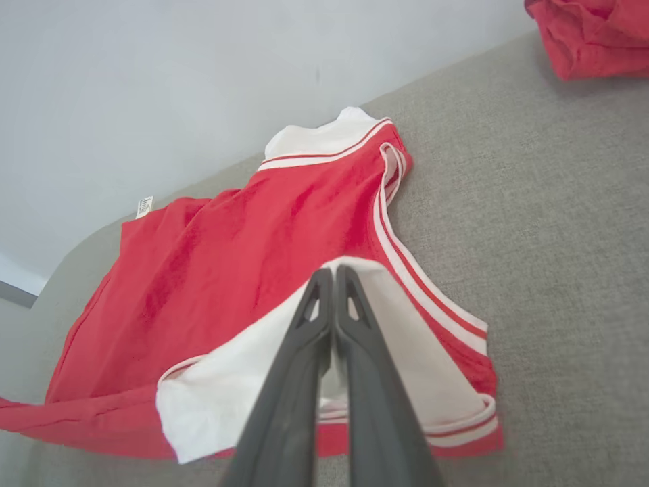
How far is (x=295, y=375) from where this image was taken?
69 mm

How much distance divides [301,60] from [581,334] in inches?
20.19

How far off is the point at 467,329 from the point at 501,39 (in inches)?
18.89

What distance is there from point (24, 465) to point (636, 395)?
17.80 inches

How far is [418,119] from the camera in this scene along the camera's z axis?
0.997 ft

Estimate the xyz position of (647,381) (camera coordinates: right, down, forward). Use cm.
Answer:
(13.7, 5.8, 12.3)

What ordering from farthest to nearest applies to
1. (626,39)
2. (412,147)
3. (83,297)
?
(83,297)
(412,147)
(626,39)

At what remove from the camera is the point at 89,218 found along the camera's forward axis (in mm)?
816

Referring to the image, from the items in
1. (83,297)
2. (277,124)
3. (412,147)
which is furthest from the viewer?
(277,124)

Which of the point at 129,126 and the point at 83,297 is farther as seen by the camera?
the point at 129,126

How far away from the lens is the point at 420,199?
0.777ft

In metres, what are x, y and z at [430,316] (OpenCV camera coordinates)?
(0.058, 0.039, 0.175)

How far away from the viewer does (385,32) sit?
0.478 metres

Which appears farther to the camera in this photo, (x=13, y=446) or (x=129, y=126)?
(x=129, y=126)

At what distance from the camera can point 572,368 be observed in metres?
0.138

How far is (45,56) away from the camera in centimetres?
54.3

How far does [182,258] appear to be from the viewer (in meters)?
0.322

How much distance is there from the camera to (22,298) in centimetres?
111.7

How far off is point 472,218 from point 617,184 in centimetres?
8.0

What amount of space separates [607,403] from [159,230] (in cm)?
39.6

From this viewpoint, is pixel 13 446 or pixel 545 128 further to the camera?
pixel 13 446

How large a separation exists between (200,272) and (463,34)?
0.472 m

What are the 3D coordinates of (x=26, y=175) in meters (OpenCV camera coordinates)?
(-0.635, -0.144, 0.733)
